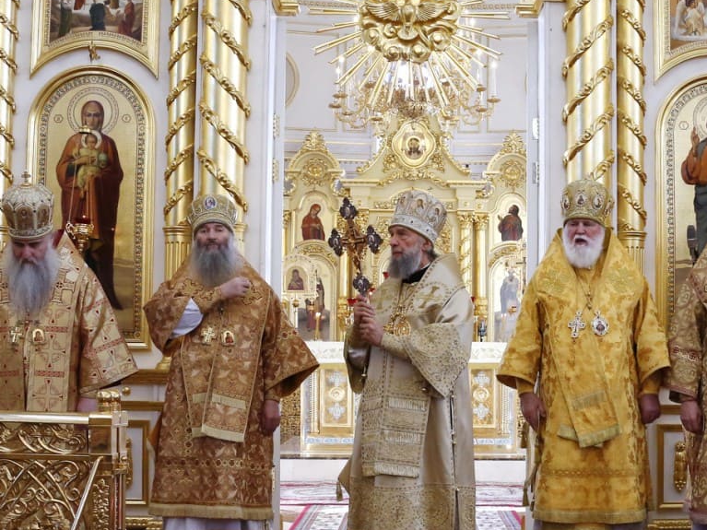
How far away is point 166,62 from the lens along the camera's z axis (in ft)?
24.1

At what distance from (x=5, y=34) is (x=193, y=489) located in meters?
3.59

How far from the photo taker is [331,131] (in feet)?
49.9

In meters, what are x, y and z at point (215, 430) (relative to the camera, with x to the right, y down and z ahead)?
(-0.69, 0.84, 5.41)

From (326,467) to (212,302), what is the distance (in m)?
6.62

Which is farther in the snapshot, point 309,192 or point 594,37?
point 309,192

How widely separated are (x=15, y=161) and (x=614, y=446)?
174 inches

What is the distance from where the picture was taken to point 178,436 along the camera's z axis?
553 cm

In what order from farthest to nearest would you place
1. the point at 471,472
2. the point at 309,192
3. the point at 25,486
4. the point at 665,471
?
the point at 309,192
the point at 665,471
the point at 471,472
the point at 25,486

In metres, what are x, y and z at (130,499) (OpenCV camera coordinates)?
(-1.42, 1.50, 6.89)

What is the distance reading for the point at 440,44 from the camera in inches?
346

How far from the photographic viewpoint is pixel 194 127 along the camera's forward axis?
7163mm

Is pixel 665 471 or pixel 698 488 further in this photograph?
pixel 665 471

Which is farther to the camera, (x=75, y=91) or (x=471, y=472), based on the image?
(x=75, y=91)

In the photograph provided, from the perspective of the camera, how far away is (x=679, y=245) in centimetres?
695

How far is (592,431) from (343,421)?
7.57 metres

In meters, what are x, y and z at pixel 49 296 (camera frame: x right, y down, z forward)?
(-1.52, 0.16, 5.47)

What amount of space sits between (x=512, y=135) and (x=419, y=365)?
986 cm

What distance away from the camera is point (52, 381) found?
211 inches

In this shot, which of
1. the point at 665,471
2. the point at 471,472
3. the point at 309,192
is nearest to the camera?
the point at 471,472

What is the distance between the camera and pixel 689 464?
5.45 metres

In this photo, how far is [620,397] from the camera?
537 cm

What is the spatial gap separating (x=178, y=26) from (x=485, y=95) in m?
8.65
